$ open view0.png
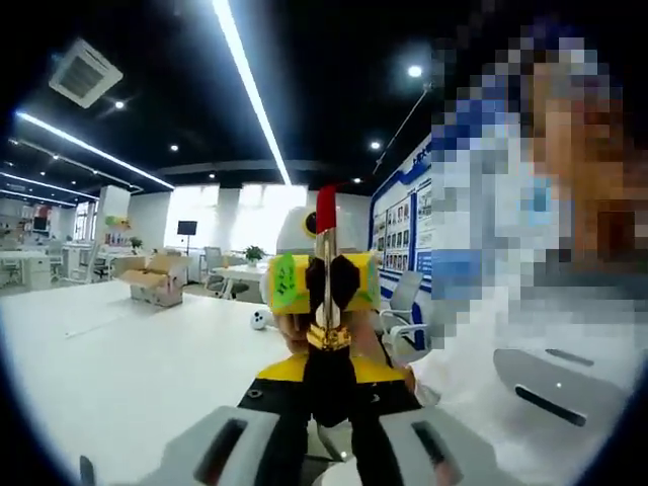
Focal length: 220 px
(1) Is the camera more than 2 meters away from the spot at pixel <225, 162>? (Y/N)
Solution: Y
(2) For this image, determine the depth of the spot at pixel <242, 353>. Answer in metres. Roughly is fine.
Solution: 0.4 meters
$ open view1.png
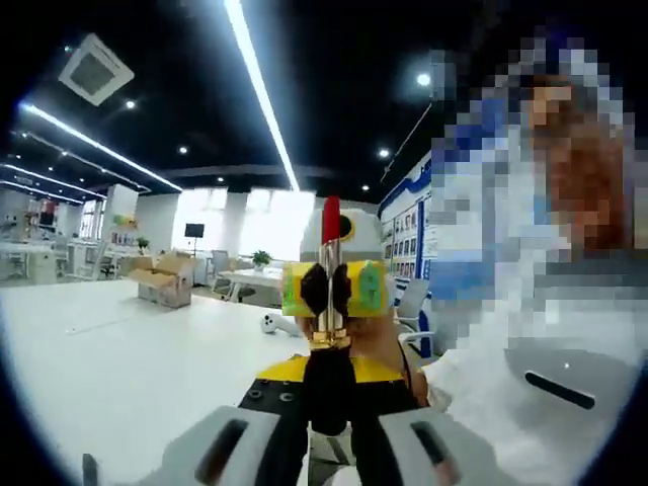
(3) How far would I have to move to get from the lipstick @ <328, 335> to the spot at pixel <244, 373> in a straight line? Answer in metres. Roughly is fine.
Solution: 0.4 meters
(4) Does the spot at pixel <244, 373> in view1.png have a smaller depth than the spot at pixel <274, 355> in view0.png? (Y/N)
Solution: Y
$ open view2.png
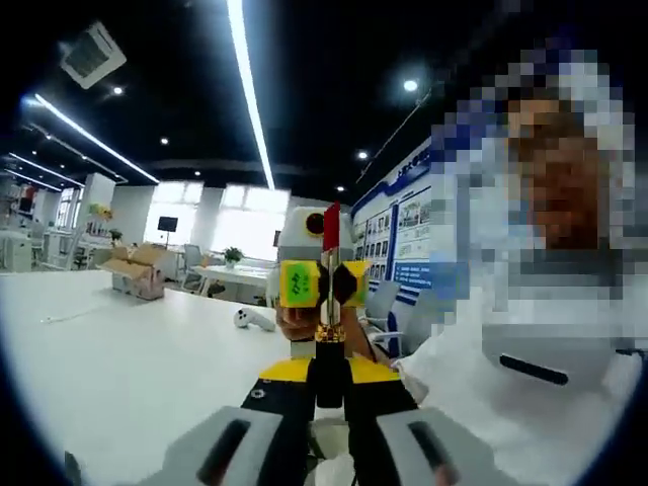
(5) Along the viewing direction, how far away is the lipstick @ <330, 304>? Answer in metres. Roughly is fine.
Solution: 0.1 meters
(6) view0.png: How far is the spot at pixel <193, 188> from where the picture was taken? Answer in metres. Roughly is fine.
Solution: 4.7 meters
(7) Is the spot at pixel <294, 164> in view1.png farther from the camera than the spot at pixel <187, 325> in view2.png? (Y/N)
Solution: Y
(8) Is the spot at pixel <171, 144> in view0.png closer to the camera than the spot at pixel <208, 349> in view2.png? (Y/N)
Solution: N
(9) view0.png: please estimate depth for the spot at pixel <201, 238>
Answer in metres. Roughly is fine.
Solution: 4.6 meters
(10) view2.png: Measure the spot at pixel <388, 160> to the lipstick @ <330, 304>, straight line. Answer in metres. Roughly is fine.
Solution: 3.8 meters
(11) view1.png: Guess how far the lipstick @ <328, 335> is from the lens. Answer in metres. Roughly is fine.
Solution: 0.1 meters
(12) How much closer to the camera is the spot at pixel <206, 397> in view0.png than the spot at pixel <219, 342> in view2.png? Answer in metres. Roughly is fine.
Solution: 0.2 meters
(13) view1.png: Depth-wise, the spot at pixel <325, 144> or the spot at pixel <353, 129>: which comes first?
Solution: the spot at pixel <353, 129>
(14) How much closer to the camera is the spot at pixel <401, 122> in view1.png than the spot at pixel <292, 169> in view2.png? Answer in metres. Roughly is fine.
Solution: 1.7 meters
